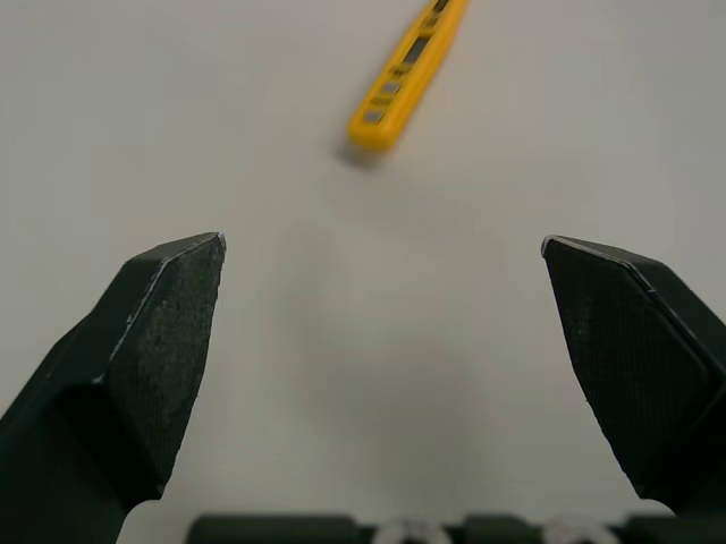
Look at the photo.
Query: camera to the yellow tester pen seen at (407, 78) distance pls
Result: ~16.9 cm
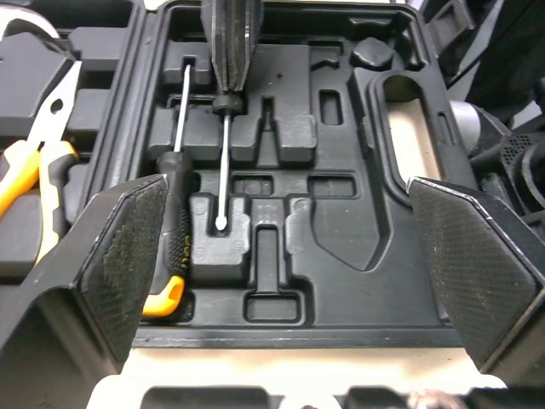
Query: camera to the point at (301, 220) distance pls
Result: ~17.6 cm
